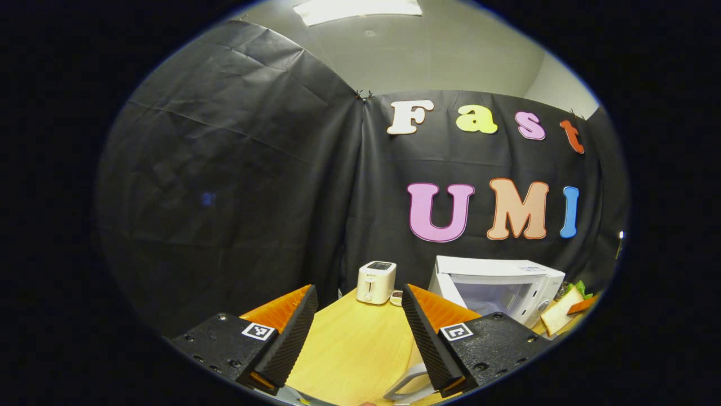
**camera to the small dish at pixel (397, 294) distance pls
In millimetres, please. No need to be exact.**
639

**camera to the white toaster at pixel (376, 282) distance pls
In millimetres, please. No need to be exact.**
558

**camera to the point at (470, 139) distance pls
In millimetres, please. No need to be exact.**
709

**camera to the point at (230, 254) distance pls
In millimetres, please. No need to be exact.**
386

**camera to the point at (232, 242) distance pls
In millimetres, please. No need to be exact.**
395

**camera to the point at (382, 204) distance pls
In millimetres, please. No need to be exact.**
872

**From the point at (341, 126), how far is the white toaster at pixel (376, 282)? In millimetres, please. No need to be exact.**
823

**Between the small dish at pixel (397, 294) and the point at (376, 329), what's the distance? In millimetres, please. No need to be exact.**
257

